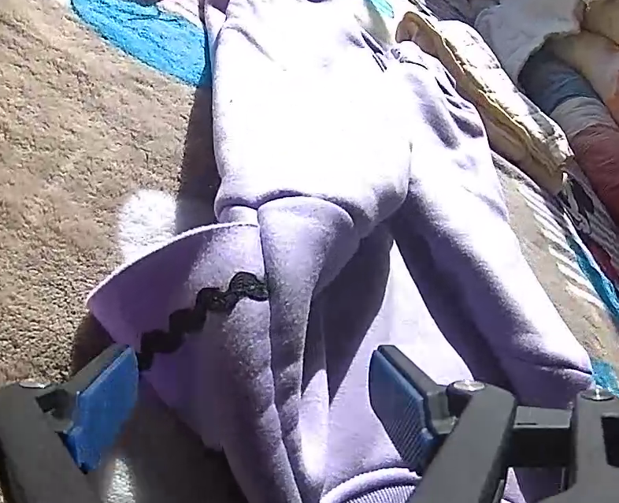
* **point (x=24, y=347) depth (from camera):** 15 cm
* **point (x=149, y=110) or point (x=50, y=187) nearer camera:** point (x=50, y=187)
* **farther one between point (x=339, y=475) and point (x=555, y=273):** point (x=555, y=273)
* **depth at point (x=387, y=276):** 25 cm
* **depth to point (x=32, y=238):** 17 cm
